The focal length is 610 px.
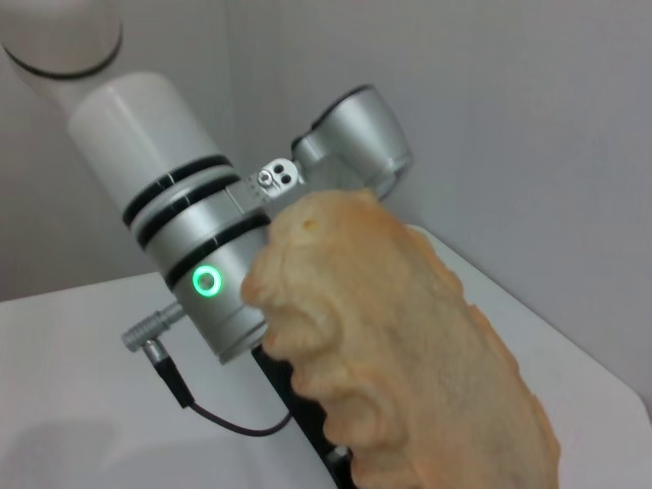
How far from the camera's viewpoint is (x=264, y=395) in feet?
1.716

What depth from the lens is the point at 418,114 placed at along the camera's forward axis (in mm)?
746

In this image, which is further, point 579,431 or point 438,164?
point 438,164

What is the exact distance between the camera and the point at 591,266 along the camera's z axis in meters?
0.564

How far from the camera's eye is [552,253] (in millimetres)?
604

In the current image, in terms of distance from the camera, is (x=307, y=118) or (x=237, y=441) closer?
(x=237, y=441)

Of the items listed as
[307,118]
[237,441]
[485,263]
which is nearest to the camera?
[237,441]

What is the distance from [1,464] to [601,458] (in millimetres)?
442

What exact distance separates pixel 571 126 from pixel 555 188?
0.202ft

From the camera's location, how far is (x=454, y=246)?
0.753 metres

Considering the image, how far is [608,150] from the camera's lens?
516mm

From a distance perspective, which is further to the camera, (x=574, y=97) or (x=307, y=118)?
(x=307, y=118)

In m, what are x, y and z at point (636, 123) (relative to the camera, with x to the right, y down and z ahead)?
(0.237, -0.095, 0.486)

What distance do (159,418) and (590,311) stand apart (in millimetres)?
393

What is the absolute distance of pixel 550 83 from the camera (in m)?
0.553

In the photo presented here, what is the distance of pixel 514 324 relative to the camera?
0.623 m

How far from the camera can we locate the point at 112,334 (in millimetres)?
610

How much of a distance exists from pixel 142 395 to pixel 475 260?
39.8cm

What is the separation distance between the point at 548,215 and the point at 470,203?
0.118 m

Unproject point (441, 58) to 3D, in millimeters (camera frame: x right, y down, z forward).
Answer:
(119, -206, 681)

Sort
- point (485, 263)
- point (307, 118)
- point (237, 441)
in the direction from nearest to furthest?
point (237, 441), point (485, 263), point (307, 118)

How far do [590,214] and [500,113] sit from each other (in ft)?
0.456

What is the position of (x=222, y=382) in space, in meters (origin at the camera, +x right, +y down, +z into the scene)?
(-0.096, 0.119, 0.540)
